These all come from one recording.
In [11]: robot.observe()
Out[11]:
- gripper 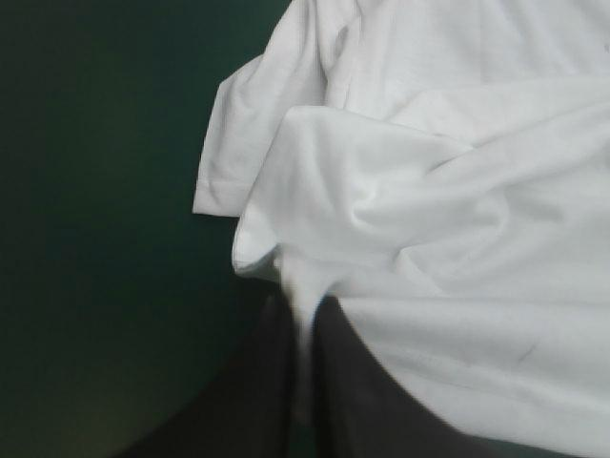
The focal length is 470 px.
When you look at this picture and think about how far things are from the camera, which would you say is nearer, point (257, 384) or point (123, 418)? point (257, 384)
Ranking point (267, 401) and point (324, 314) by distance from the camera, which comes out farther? point (324, 314)
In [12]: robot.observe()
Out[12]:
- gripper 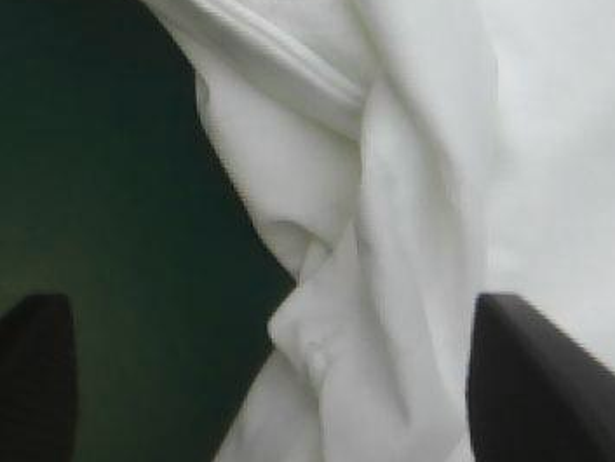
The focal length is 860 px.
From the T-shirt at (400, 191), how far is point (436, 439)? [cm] 4.9 cm
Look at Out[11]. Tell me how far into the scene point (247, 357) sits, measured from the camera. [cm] 8.7 cm
